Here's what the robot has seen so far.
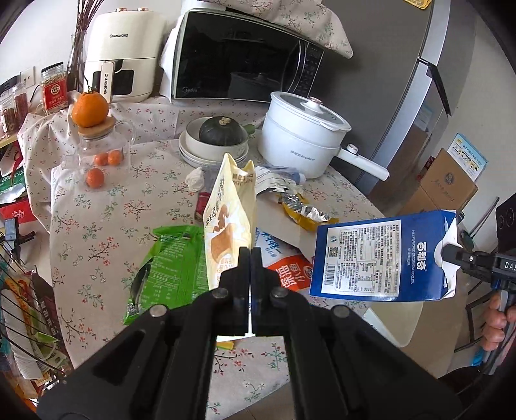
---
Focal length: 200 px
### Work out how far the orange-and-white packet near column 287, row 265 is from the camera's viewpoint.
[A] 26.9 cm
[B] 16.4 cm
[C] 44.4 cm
[A]

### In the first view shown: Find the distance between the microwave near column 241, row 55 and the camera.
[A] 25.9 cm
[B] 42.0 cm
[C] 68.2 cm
[B]

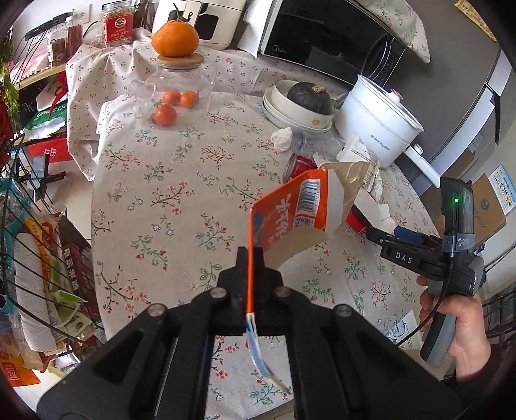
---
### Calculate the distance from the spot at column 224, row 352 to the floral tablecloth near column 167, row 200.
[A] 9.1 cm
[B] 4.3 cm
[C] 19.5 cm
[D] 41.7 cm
[C]

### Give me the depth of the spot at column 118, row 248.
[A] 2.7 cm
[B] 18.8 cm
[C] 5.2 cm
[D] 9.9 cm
[B]

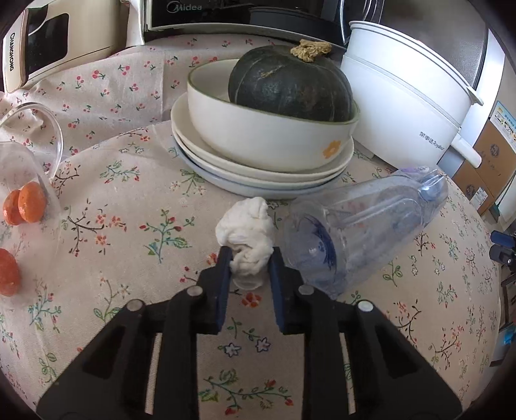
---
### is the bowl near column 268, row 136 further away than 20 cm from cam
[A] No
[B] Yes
[A]

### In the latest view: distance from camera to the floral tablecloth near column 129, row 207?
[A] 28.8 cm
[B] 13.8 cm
[B]

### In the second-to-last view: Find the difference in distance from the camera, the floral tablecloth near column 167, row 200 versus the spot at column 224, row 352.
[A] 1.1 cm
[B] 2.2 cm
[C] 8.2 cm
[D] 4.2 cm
[C]

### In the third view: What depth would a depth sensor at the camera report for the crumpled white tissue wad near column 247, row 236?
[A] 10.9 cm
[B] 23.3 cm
[A]

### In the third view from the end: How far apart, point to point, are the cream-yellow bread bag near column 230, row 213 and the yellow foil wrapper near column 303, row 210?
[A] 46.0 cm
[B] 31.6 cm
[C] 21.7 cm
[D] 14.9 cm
[C]

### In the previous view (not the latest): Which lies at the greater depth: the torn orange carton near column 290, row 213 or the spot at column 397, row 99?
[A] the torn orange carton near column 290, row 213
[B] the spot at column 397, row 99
[B]

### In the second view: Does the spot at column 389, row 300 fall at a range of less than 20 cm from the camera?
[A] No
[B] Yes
[A]

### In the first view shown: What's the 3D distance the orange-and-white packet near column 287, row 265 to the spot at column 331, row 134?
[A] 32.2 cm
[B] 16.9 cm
[A]

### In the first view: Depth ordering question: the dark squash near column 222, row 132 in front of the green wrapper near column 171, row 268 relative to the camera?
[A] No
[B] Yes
[A]

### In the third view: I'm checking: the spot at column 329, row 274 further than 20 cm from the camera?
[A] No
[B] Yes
[A]

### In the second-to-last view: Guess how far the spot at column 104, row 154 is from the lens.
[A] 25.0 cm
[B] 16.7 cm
[A]

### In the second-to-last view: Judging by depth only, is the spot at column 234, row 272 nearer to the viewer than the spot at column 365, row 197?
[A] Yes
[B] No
[A]

